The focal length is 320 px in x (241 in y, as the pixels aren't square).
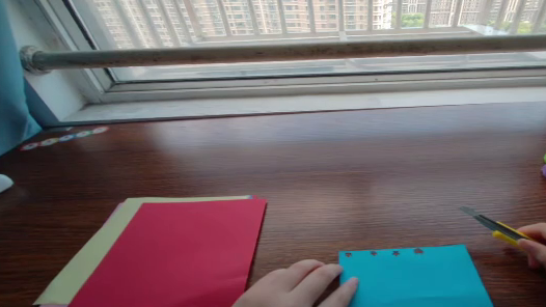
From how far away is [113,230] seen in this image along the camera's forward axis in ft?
1.322

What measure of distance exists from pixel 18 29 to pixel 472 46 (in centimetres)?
78.9

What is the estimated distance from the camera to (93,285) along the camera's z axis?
34.6 centimetres

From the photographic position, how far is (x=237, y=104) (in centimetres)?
66.5

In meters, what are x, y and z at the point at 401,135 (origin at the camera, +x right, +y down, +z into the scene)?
(0.212, -0.038, 0.507)

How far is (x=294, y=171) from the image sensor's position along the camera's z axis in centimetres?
45.5

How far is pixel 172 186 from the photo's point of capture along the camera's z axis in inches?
18.68

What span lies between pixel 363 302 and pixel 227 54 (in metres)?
0.496

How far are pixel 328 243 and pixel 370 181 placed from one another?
0.119 metres

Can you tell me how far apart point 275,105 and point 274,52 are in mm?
146

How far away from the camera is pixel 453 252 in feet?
0.987

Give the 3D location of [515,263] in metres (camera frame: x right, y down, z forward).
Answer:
(0.223, 0.136, 0.281)

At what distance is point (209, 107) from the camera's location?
669 mm

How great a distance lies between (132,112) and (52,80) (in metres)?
0.158

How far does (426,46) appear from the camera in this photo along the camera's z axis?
49.3 cm

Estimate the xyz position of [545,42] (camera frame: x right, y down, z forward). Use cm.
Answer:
(47.5, -25.4, 46.5)

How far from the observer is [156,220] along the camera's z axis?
406mm

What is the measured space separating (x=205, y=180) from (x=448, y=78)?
1.954ft
